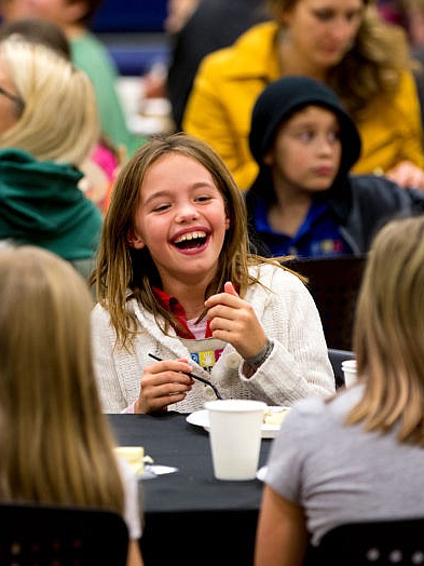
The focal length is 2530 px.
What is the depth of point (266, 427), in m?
5.702
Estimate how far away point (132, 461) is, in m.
4.857
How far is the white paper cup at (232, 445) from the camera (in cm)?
492.0
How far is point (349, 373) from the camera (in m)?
5.806
